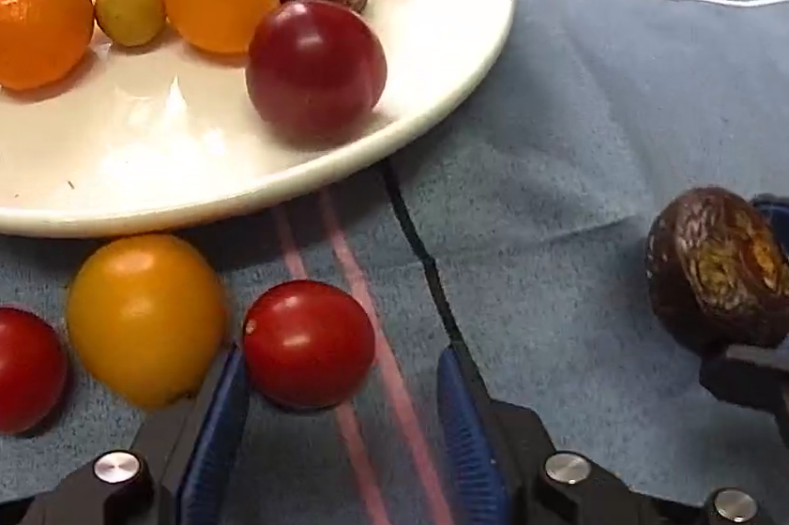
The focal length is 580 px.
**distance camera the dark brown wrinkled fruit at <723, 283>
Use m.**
Looks like 0.101 metres.

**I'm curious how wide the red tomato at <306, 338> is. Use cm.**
Close to 2.7 centimetres.

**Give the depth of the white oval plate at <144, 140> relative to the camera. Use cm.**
I'd estimate 16.4 centimetres.

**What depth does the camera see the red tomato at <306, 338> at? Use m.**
The camera is 0.112 metres from the red tomato at <306, 338>.

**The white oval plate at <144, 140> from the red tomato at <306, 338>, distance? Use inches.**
My estimate is 3.4 inches.

